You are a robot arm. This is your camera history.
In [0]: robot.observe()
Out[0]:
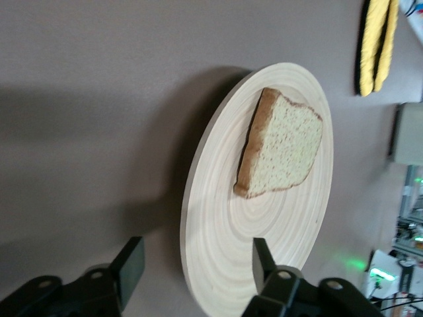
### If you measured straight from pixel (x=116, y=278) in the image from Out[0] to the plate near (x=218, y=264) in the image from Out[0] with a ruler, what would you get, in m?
0.173 metres.

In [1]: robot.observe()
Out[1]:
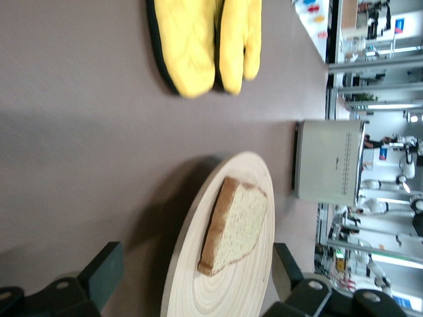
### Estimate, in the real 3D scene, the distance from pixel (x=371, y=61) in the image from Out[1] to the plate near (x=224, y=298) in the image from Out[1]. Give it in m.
1.297 metres.

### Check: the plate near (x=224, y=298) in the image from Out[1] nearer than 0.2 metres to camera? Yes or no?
No.

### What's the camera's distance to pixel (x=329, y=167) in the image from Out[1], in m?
0.721 metres.

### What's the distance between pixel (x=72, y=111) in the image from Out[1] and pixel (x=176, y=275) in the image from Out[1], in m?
0.154 metres.

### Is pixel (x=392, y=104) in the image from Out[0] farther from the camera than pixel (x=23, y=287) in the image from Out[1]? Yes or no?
Yes.

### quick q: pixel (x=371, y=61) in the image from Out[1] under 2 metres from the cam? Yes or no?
Yes.

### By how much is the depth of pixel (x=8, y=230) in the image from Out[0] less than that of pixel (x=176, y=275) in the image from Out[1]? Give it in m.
0.066 metres.

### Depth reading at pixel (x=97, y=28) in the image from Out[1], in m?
0.182 metres.

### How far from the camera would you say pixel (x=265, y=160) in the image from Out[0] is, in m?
0.283 metres.

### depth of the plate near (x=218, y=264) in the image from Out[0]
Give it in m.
0.275 metres.

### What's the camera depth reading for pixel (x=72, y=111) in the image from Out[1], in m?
0.171 metres.

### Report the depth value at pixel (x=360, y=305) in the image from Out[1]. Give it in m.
0.094 metres.

